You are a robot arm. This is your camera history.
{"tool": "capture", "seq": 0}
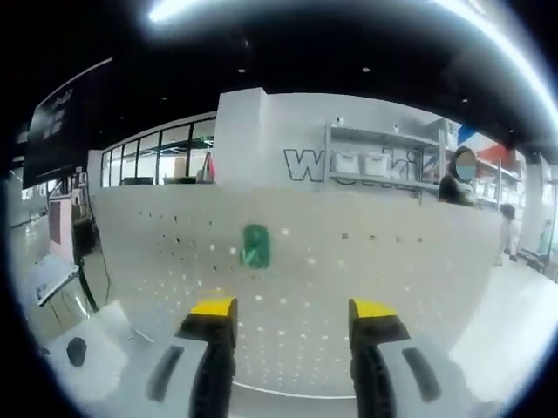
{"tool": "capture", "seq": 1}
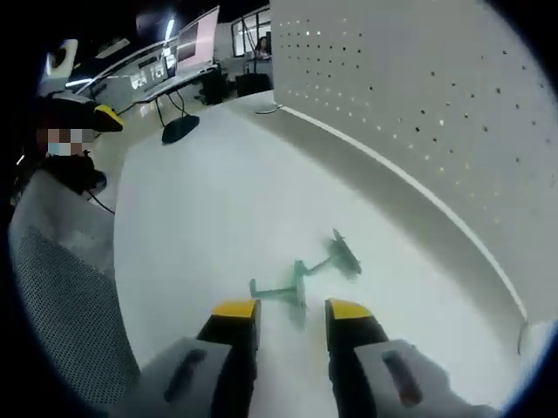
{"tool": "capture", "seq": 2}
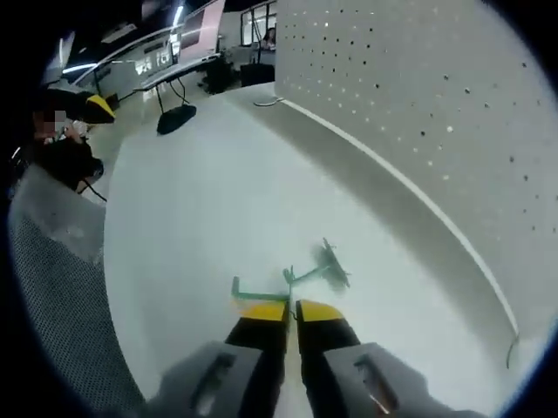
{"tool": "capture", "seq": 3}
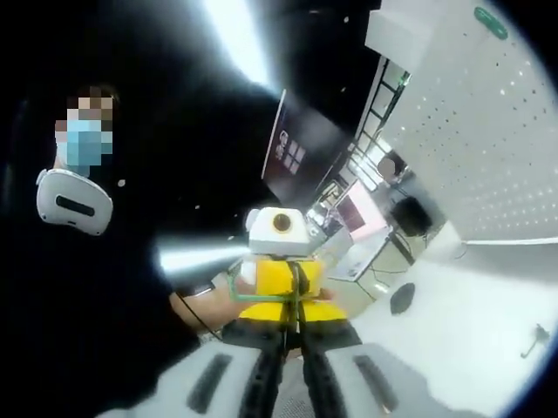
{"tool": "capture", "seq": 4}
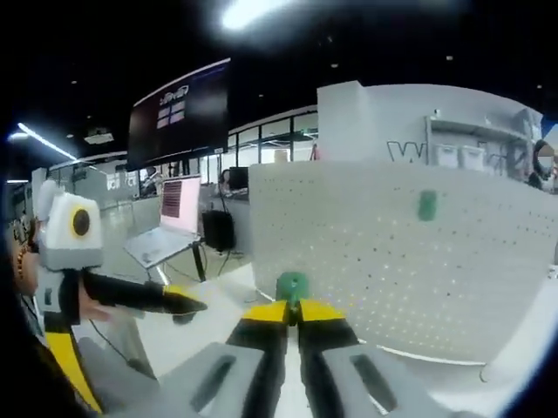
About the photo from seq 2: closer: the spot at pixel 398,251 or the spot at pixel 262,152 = spot at pixel 398,251
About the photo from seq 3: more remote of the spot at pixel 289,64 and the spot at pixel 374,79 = spot at pixel 374,79
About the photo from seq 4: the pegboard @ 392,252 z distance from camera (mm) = 260
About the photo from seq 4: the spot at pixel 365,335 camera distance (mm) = 307
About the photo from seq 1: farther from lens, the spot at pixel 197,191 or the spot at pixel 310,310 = spot at pixel 197,191
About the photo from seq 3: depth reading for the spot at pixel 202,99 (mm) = 1789
